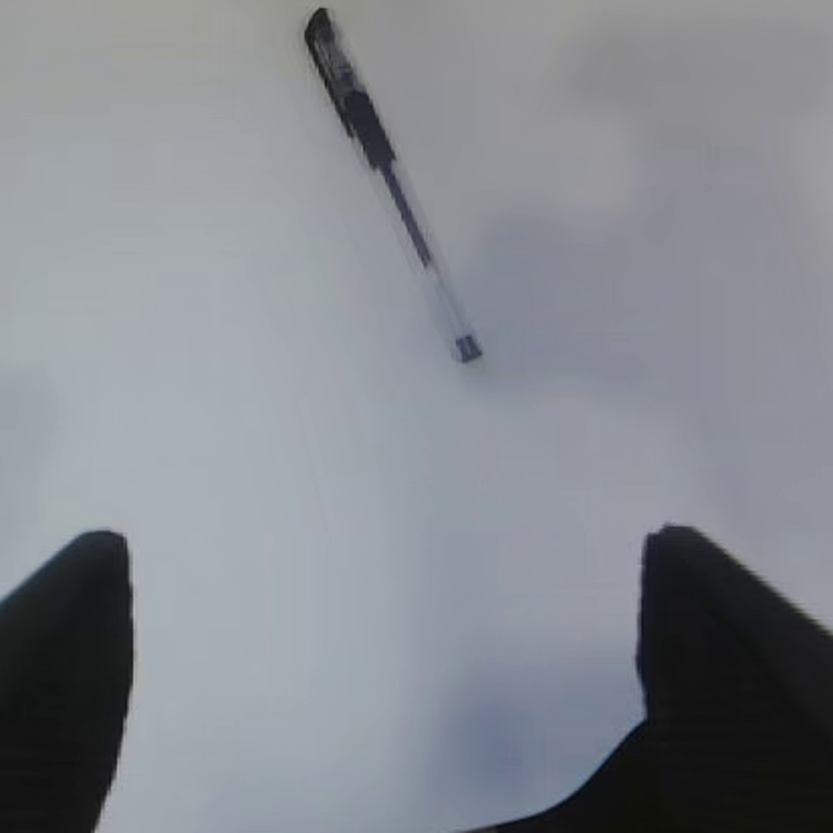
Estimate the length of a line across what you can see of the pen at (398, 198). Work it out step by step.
Physical size ≈ 15.0 cm
Edges: (311, 17), (477, 360)
Size in the image = √((477 − 311)² + (360 − 17)²) = 381 px
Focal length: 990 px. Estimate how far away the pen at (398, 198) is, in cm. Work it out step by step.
Depth = focal length × physical size / size in the image = 990 × 15.0 / 381 = 39.0 cm
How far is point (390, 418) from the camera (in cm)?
36.4
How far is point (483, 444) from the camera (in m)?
0.364
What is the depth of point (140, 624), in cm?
34.5
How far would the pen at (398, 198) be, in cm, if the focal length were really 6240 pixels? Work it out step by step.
Depth = focal length × physical size / size in the image = 6240 × 15.0 / 381 = 245.7 cm
